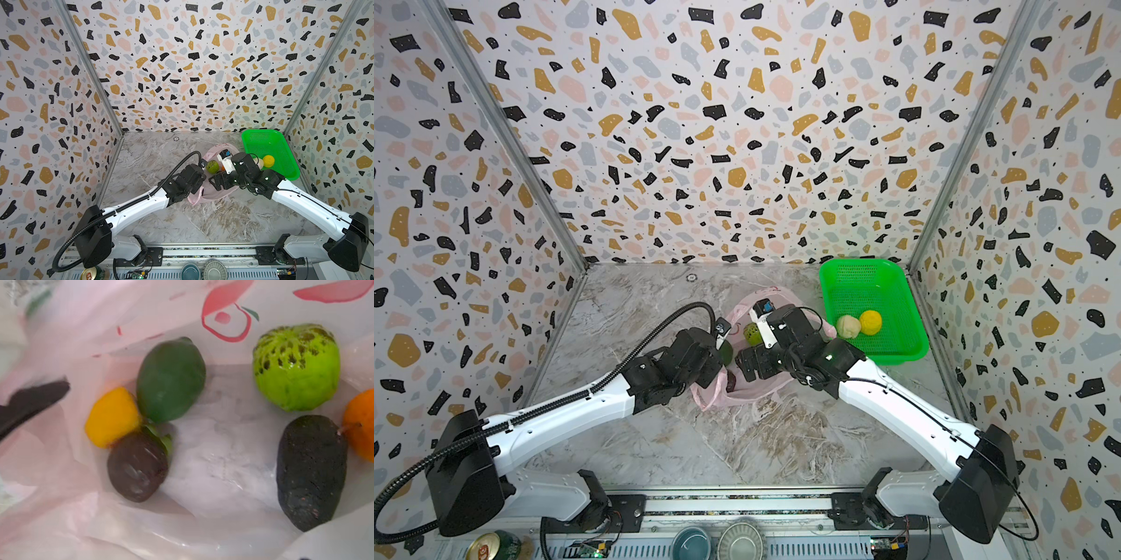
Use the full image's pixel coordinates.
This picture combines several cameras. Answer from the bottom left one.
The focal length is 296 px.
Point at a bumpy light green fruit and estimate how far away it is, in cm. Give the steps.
Position in the image: (296, 367)
Endpoints: (294, 326), (299, 410)
Size in the image = √((299 − 294)² + (410 − 326)²) = 84 px
Actual size ≈ 7.0 cm
Depth = focal length × actual size / size in the image = 296 × 7.0 / 84 = 24.7 cm
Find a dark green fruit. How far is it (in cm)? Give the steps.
Position in the image: (170, 379)
Endpoints: (135, 392), (206, 369)
Size in the image = √((206 − 135)² + (392 − 369)²) = 75 px
Actual size ≈ 7.3 cm
Depth = focal length × actual size / size in the image = 296 × 7.3 / 75 = 28.8 cm
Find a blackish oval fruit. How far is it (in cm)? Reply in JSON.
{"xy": [310, 473], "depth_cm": 23.1}
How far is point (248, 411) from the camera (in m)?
0.308
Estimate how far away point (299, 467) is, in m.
0.236
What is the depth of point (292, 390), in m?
0.249
